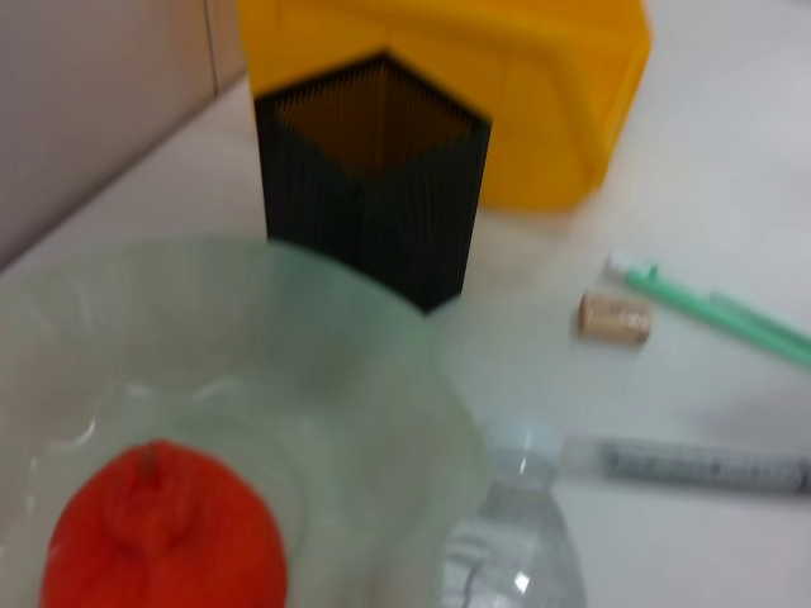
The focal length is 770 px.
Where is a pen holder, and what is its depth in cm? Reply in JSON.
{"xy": [374, 177], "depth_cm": 29.0}
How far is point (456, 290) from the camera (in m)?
0.39
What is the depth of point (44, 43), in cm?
36.3
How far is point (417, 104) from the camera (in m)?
0.35
